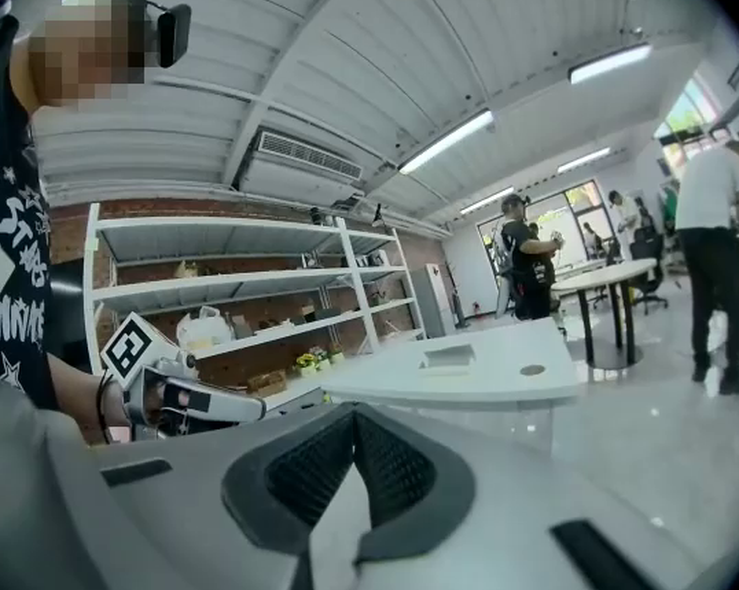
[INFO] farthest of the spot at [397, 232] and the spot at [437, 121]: the spot at [397, 232]
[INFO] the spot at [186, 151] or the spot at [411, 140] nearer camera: the spot at [186, 151]
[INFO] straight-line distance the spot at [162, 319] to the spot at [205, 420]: 6ft
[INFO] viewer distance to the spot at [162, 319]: 4ft
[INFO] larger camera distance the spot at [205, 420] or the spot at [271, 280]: the spot at [271, 280]
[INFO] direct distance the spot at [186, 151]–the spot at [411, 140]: 9ft
